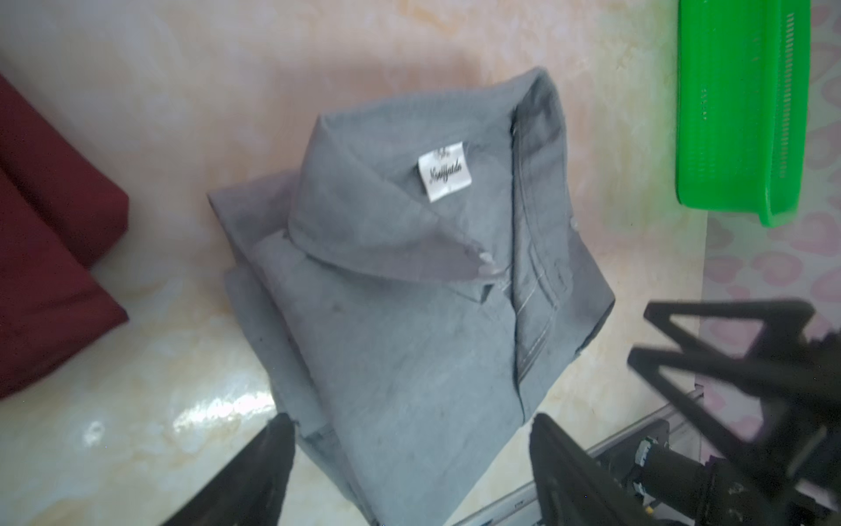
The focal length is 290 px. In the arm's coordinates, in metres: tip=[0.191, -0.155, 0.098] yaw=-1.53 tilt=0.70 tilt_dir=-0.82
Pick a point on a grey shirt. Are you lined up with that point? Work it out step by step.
Grey shirt: pixel (418, 313)
Where the gripper would land if lowered vertically: (356, 385)
Error right in the image ≈ 0.035 m
Error up in the image ≈ 0.026 m
Image right, in the arm's axes = (cos(yaw), sin(yaw)) = (cos(-1.53), sin(-1.53)) = (0.041, -0.999)
Image up, in the arm's axes = (-sin(yaw), cos(yaw)) = (0.999, 0.041)
Move = error right · image right + error up · image up = 0.035 · (0.041, -0.999) + 0.026 · (0.999, 0.041) = (0.027, -0.034) m
Goal = tip + move = (0.191, -0.155) + (0.027, -0.034) = (0.218, -0.189) m
Distance to move = √(0.027² + (-0.034)²) = 0.043 m
Lined up (within 0.02 m)? 0.043 ≥ 0.02, so no
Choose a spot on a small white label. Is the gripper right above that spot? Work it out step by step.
Small white label: pixel (442, 165)
Where the gripper would land if lowered vertically: (356, 385)
Error right in the image ≈ 0.050 m
Error up in the image ≈ 0.097 m
Image right, in the arm's axes = (cos(yaw), sin(yaw)) = (cos(-1.53), sin(-1.53)) = (0.041, -0.999)
Image up, in the arm's axes = (-sin(yaw), cos(yaw)) = (0.999, 0.041)
Move = error right · image right + error up · image up = 0.050 · (0.041, -0.999) + 0.097 · (0.999, 0.041) = (0.099, -0.046) m
Goal = tip + move = (0.191, -0.155) + (0.099, -0.046) = (0.290, -0.201) m
Distance to move = √(0.099² + (-0.046)²) = 0.109 m
Lined up (within 0.02 m)? 0.109 ≥ 0.02, so no
